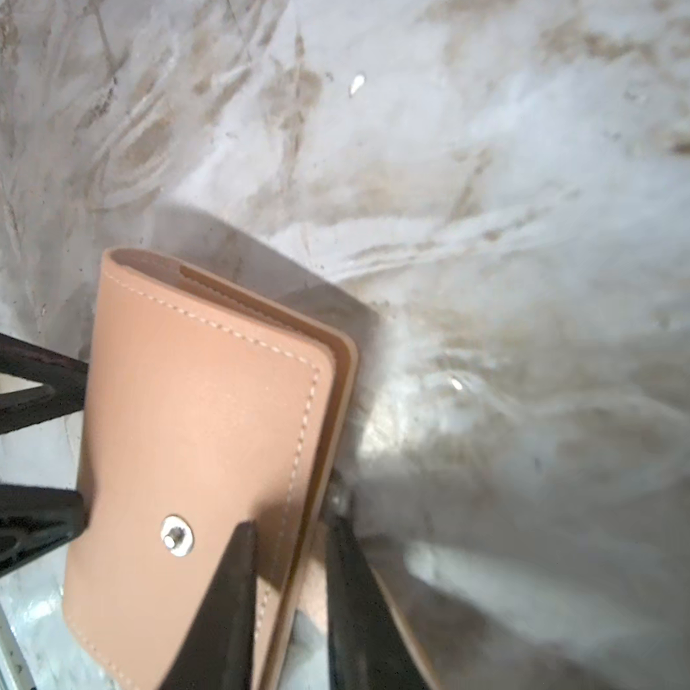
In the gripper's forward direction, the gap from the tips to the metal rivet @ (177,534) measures 0.7 centimetres.
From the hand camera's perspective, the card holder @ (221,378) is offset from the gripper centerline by 3.0 centimetres up.
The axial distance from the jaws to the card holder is 1.4 centimetres.
